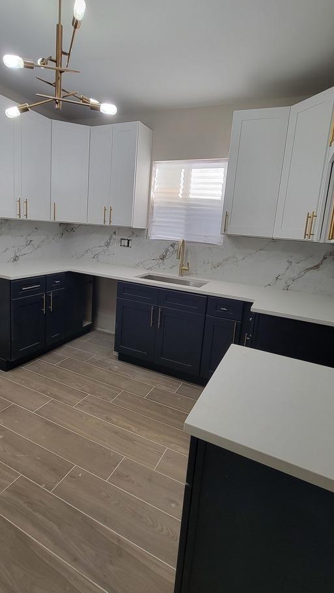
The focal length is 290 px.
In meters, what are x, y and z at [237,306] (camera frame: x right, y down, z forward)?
(0.59, 0.08, 2.43)

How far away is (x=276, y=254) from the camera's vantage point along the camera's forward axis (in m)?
2.77

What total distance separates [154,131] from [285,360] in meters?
2.84

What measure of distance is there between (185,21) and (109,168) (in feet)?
5.12

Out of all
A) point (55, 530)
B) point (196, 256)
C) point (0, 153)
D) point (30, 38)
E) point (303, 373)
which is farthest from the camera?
point (196, 256)

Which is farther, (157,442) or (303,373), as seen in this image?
(157,442)

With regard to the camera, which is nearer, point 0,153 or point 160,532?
point 160,532

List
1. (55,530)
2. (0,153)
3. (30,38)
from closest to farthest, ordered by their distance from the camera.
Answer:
(55,530), (30,38), (0,153)

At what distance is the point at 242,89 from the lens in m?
2.42

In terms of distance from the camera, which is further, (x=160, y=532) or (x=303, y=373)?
(x=160, y=532)

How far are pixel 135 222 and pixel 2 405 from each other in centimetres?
205

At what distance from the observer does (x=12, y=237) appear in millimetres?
3067

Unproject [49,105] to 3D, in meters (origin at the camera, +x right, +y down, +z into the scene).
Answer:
(-1.36, -2.21, 3.10)

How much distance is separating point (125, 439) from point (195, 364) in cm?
95

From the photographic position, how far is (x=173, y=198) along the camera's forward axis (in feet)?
10.3

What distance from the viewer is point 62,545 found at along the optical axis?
1.36 meters

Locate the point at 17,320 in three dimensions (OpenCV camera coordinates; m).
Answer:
(-1.37, 0.21, 2.59)

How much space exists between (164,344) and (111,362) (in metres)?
0.64

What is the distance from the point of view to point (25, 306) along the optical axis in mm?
2652

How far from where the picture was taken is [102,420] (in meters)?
2.16

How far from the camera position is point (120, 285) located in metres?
2.88

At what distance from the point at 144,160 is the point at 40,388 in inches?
97.0

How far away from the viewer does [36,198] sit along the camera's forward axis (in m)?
2.89
